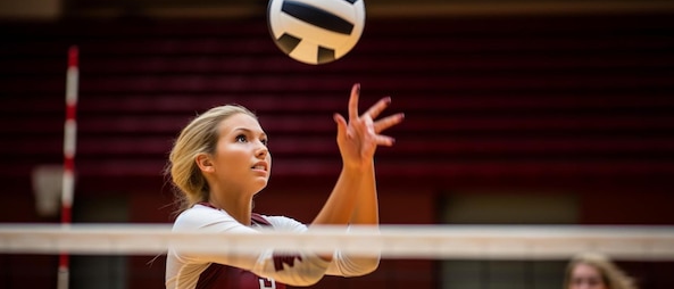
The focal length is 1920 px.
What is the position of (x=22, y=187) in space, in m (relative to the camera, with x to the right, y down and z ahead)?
(-2.47, 0.33, 15.08)

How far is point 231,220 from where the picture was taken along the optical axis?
16.6 feet

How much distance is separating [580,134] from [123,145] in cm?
373

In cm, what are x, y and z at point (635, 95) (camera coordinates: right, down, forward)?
(249, -41, 1603)

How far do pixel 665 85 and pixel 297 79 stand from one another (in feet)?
10.2

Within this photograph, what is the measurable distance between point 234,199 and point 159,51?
11834 mm

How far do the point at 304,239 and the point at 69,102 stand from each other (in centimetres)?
734

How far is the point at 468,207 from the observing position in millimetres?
15157

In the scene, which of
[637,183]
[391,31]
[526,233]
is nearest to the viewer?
[526,233]

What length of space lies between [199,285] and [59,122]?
11270 mm

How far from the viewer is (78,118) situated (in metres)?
16.2

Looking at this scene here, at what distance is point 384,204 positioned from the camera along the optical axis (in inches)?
572

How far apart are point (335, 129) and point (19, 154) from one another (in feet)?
8.57

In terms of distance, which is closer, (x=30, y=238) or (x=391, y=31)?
(x=30, y=238)

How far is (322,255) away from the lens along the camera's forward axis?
4586mm

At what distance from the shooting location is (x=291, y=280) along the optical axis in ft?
15.3

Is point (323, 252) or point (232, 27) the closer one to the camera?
point (323, 252)

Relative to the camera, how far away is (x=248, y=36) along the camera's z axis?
57.7 feet

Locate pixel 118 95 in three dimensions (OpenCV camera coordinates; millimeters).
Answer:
(-1891, -428, 16655)

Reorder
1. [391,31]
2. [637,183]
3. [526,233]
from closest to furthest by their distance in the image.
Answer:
[526,233], [637,183], [391,31]

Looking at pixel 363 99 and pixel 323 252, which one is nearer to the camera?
pixel 323 252

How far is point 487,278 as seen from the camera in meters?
13.6

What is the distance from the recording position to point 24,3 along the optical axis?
719 inches
